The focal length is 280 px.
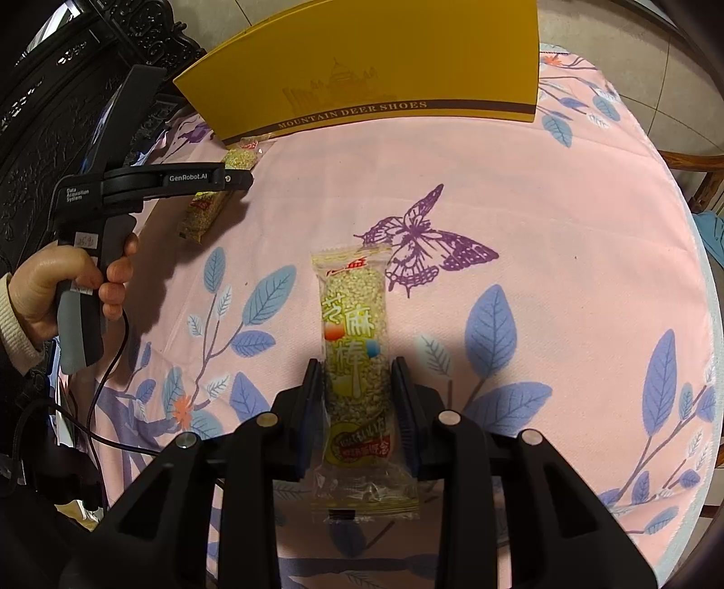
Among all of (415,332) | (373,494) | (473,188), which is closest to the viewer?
(373,494)

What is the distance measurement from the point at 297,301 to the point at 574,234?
16.9 centimetres

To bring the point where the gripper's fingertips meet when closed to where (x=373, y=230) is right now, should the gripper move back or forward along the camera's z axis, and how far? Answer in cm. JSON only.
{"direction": "forward", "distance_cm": 3.4}

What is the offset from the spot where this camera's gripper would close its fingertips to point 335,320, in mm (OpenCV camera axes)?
(-11, -26, -12)

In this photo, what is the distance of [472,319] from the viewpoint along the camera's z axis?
0.413ft

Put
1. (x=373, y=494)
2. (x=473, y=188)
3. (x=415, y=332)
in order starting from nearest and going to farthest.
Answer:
(x=373, y=494), (x=415, y=332), (x=473, y=188)

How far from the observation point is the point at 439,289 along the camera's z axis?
0.448 feet

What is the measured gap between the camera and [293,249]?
0.176m

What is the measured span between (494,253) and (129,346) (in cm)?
31.5

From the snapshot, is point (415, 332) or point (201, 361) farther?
point (201, 361)

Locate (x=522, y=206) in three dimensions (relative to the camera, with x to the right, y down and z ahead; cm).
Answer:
(9.7, -5.3, 13.9)

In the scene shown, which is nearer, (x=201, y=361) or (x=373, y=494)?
(x=373, y=494)

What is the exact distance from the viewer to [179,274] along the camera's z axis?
0.688ft

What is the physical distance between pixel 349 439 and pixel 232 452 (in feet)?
0.169

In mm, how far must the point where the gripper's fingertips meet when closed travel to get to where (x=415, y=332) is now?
32

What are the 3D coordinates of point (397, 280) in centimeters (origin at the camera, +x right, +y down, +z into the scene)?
(2.0, -0.9, 14.6)

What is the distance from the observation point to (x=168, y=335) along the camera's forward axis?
18.6cm

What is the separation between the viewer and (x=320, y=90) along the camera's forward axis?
0.608 feet

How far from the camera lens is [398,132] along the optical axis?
19.3 centimetres

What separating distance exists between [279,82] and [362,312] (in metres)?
0.212

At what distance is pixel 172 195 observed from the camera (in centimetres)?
13.8

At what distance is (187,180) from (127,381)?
195mm

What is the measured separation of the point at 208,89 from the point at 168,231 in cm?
15.9

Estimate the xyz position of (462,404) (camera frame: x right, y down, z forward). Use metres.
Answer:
(0.046, 0.048, 0.112)

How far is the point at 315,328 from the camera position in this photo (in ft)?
0.490

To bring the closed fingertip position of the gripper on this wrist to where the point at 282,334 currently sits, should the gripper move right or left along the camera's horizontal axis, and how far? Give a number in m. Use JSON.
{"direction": "left", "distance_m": 0.045}

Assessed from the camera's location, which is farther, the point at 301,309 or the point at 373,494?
the point at 301,309
